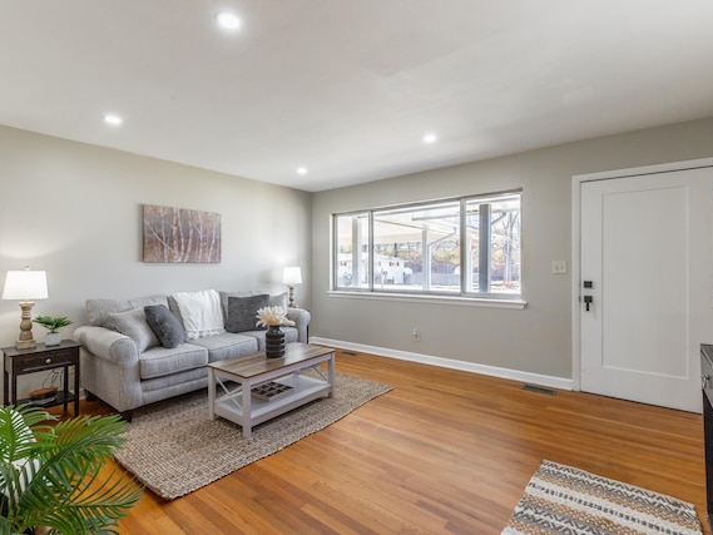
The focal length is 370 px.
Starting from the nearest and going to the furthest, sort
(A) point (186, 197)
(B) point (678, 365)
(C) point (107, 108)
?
(C) point (107, 108), (B) point (678, 365), (A) point (186, 197)

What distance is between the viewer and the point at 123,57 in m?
1.94

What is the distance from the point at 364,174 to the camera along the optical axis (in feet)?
15.1

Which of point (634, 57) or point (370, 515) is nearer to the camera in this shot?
point (370, 515)

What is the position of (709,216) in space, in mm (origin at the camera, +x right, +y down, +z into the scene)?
(2763, -404, 3003)

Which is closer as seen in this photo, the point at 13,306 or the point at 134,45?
the point at 134,45

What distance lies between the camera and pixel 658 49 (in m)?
2.03

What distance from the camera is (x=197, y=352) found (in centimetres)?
309

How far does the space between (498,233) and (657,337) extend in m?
1.63

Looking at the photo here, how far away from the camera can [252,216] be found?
4.75 m

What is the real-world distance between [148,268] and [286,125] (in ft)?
7.00

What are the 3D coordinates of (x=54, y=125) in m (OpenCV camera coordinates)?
(-2.46, -1.15, 2.85)

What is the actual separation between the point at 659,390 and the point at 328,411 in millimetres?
2777

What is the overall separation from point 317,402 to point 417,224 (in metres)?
2.59

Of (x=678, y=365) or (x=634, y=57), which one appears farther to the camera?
(x=678, y=365)

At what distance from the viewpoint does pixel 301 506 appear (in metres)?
1.82

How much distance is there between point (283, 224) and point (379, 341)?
2.10 m

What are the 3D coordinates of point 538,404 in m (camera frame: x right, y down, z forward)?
(1.54, 1.17, 3.20)

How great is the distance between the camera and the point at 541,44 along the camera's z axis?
1.95 m

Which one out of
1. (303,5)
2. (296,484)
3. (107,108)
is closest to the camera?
(303,5)

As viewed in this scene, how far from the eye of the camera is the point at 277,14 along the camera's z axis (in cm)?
165

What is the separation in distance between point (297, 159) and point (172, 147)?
1230mm

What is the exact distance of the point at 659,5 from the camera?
169 centimetres
